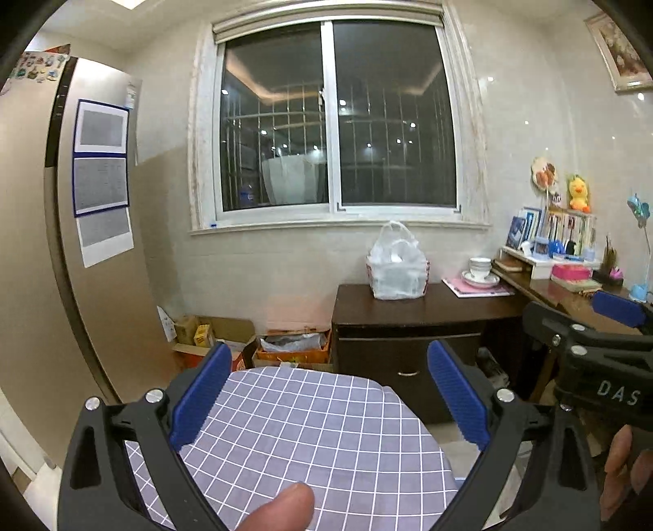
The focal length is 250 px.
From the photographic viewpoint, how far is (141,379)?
2.697 feet

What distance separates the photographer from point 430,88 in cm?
100.1

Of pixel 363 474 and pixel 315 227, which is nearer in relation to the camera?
pixel 363 474

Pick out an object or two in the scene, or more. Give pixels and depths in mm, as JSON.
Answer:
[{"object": "purple checked cloth", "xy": [309, 440], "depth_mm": 348}]

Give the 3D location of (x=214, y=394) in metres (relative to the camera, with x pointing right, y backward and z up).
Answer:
(-0.047, -0.087, -0.050)

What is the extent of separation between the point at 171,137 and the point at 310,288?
1.227 meters

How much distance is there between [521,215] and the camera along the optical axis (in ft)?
3.290

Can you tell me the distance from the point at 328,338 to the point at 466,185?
3.480ft

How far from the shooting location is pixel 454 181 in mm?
1149

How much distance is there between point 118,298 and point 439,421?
153.5 centimetres

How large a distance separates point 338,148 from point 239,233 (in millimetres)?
670

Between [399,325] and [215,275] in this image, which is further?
[215,275]

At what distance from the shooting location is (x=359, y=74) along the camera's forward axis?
102.0cm

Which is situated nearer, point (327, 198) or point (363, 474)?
point (363, 474)

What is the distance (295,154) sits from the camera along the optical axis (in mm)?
1250

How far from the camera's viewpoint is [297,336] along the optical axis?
1180 millimetres

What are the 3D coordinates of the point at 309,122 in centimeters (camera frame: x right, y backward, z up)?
(-10.4, -117.6, 80.4)

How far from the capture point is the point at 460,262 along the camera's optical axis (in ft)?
3.848
